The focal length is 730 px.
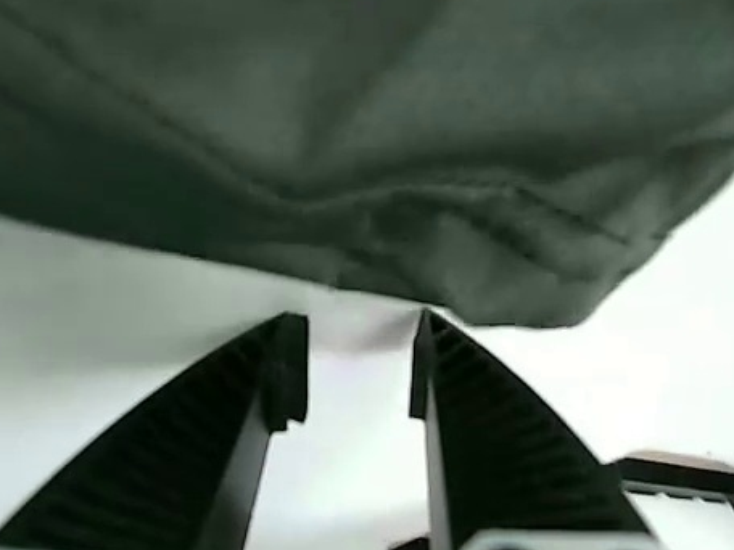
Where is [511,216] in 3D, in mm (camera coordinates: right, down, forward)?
(23, -9, 117)

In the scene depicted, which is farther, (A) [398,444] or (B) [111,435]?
(A) [398,444]

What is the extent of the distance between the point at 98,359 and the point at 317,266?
0.125 ft

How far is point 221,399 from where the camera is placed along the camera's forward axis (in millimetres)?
105

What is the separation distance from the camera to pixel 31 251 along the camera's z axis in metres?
0.098

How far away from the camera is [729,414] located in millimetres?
175

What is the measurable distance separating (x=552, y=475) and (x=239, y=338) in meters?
0.052

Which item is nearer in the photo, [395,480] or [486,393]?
[486,393]

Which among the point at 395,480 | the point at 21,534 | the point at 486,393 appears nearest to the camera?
the point at 21,534

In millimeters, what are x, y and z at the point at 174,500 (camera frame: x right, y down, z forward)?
(-23, 27, 87)

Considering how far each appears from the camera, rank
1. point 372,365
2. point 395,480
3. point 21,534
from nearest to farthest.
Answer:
point 21,534 → point 372,365 → point 395,480

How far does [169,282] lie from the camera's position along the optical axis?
0.107 meters

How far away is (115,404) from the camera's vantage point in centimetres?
12.5

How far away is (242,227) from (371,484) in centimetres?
7.9

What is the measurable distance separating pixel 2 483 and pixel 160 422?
0.055m

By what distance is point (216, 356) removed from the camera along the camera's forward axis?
0.114 m

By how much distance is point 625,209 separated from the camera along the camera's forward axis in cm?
11.8

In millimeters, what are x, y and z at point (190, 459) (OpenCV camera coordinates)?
(-23, 23, 94)

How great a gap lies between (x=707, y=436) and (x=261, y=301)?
0.123m

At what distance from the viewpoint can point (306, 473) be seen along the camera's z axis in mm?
154

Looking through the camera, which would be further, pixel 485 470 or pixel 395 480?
pixel 395 480

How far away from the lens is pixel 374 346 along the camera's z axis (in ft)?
0.422

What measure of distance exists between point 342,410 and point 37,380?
55mm
